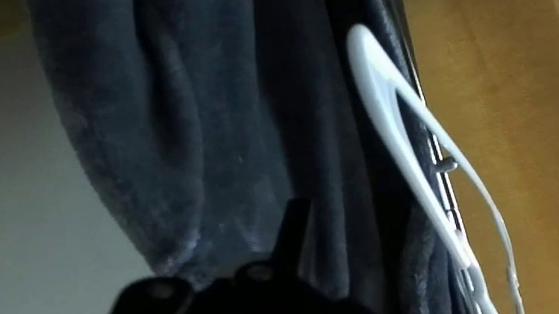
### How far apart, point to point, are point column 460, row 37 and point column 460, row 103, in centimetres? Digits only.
14

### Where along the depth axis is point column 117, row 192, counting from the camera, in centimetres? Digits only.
16

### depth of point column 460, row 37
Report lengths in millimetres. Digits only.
1020

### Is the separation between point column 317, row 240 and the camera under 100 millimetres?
No

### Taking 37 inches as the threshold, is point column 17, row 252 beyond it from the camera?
Yes

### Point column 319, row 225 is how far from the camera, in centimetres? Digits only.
25

